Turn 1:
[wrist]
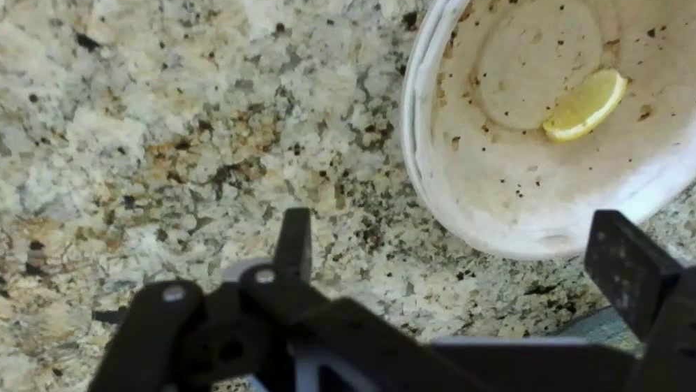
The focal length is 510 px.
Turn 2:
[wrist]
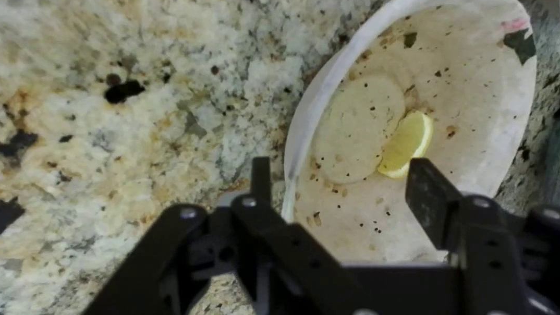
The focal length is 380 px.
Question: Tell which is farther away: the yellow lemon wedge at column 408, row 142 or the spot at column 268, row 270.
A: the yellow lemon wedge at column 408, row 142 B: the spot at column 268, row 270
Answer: A

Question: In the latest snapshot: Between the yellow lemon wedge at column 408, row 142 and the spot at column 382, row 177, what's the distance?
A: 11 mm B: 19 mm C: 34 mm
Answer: C

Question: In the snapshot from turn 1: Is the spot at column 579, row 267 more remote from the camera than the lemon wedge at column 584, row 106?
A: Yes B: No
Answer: A

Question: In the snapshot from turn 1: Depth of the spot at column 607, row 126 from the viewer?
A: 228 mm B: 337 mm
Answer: B

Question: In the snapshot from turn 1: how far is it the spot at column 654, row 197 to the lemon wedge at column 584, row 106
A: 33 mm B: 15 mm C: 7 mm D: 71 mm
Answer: D

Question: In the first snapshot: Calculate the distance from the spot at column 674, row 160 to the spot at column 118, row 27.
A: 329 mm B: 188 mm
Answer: A

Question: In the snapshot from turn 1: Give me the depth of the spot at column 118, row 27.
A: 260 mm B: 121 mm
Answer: A

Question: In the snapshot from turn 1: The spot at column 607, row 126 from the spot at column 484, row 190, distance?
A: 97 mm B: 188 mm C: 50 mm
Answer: A

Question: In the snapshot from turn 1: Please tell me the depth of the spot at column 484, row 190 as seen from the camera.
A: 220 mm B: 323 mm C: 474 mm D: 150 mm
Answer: B

